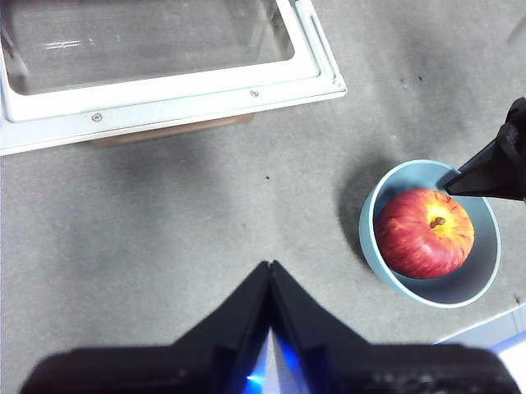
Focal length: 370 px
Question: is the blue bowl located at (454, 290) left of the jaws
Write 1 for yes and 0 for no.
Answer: 0

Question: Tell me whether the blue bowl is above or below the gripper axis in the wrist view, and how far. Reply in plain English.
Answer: Nudge it 0.109 metres down.

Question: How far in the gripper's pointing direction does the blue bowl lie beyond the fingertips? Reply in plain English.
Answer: Looks like 0.157 metres.

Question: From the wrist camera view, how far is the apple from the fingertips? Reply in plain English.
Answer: Something like 0.209 metres.

